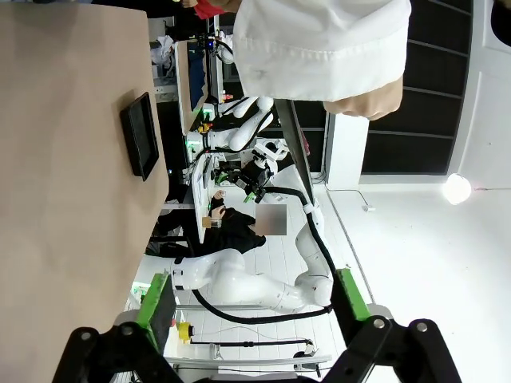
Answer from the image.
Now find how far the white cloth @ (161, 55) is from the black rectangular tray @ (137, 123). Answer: around 137.0cm
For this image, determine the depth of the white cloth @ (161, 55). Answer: around 172.2cm
